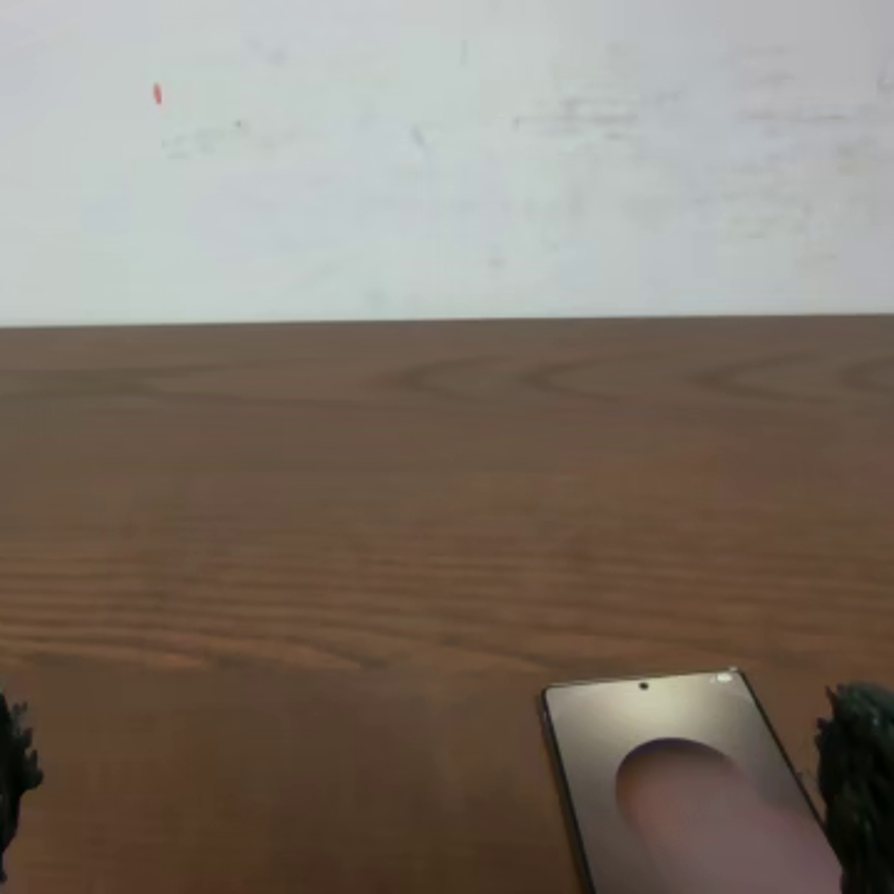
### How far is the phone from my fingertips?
About 21.2 cm straight-line.

